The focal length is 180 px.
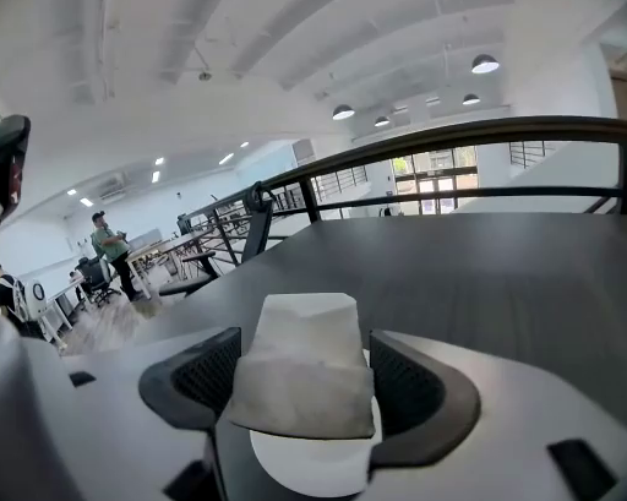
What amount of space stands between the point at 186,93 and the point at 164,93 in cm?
48.6

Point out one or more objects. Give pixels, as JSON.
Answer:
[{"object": "white plate", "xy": [310, 472]}]

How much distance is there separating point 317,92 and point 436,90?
4059 mm

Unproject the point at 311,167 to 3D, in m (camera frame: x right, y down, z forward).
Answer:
(-0.007, -0.398, 0.836)

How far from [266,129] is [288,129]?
75.7cm

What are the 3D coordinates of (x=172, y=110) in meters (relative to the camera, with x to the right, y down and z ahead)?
(-2.941, -2.902, 2.679)

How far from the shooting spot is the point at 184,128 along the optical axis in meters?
2.974

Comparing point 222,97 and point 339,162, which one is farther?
point 222,97

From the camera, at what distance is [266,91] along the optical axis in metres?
3.966

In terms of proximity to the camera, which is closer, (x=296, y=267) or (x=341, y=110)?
(x=296, y=267)

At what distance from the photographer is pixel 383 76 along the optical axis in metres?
4.161

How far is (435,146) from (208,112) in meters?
4.755

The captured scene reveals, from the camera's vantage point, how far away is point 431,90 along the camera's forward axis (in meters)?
4.420

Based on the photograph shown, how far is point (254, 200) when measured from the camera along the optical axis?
36.77 inches

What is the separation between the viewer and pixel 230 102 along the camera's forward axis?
11.370 ft

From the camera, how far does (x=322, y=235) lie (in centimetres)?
69.1

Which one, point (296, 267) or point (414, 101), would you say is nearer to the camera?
point (296, 267)

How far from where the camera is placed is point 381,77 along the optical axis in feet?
13.843
